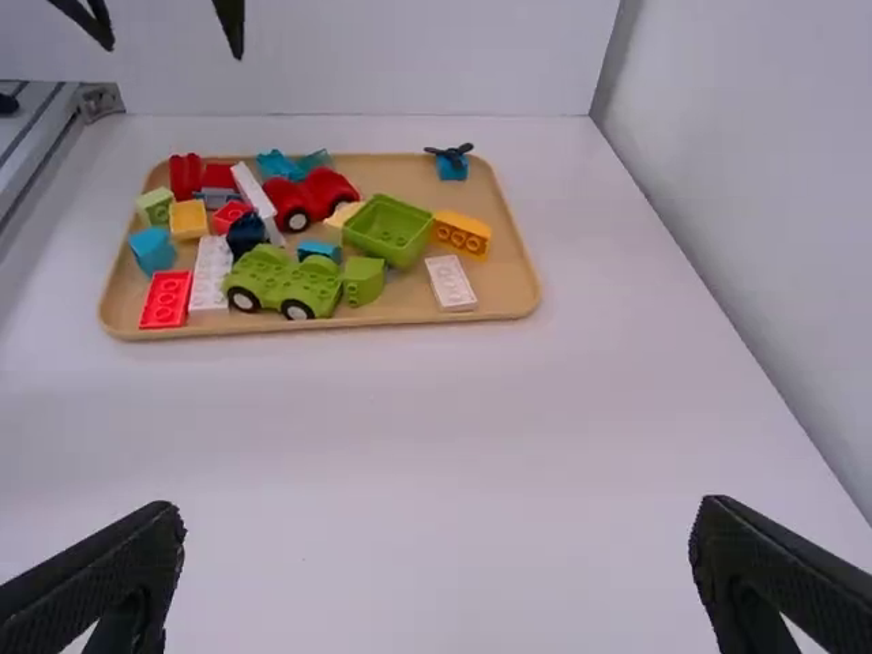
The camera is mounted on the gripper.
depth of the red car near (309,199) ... 21 in
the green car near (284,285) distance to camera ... 18 in
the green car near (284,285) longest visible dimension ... 4 in
